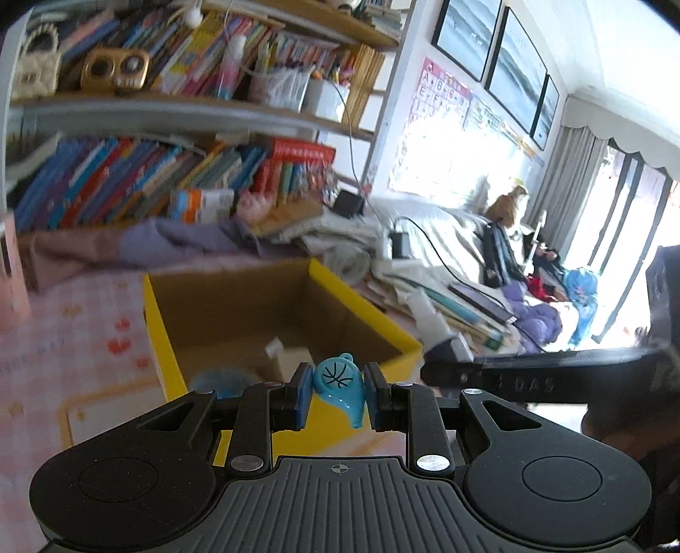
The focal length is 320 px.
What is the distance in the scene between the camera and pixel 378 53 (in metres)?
0.724

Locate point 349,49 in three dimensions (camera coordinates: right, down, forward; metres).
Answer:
(0.021, -0.679, 0.696)

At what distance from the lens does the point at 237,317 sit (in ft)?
1.371

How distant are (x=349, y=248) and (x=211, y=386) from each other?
41.5cm

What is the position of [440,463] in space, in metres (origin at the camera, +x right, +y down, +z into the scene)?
(0.021, 0.037, 0.060)

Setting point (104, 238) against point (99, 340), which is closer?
point (99, 340)

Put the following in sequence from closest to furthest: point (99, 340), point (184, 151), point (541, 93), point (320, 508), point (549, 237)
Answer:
point (320, 508) < point (99, 340) < point (184, 151) < point (541, 93) < point (549, 237)

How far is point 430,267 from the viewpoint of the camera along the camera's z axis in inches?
29.66

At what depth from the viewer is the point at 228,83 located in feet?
1.792

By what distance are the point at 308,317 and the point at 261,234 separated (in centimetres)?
31.0

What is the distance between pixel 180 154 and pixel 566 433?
76.5 centimetres

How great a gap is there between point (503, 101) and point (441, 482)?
7.424ft

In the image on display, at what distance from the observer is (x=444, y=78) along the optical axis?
1.228 meters

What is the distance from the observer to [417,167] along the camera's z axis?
1459 mm

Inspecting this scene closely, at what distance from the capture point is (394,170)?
137.3cm

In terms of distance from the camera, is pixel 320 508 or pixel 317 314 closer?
pixel 320 508

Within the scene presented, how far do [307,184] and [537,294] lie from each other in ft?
6.381

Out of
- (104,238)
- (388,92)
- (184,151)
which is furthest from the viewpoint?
(388,92)

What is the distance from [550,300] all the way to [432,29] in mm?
1978

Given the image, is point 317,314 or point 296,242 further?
point 296,242

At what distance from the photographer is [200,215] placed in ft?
2.128

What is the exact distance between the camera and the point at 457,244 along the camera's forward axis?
59.26 inches

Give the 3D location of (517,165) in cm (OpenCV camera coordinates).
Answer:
(145.8, -106.7, 219.9)
